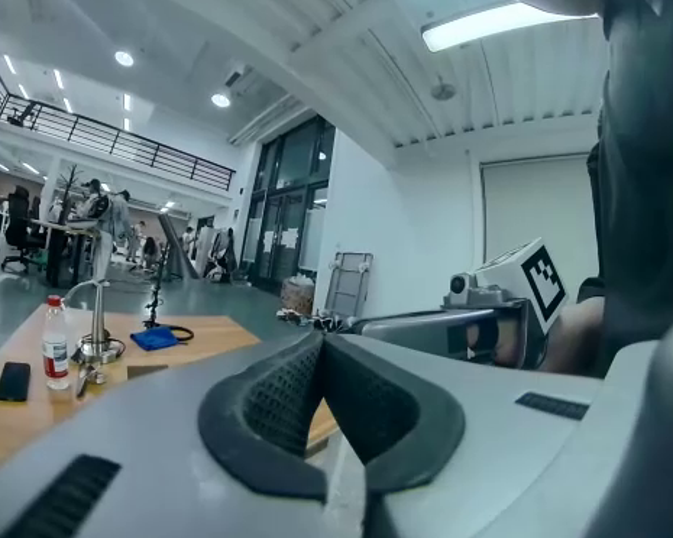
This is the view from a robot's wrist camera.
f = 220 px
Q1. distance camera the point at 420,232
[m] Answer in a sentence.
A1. Seen from the camera, the point at 420,232 lies at a depth of 2.61 m.

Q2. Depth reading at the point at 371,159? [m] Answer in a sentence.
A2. The camera sees the point at 371,159 at a depth of 3.05 m.

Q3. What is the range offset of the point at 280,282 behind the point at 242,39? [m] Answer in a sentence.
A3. The depth offset of the point at 280,282 relative to the point at 242,39 is 3.47 m.

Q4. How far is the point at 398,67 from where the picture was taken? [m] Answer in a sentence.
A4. The point at 398,67 is at a depth of 1.36 m.

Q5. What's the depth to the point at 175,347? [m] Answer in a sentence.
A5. The camera sees the point at 175,347 at a depth of 0.73 m.

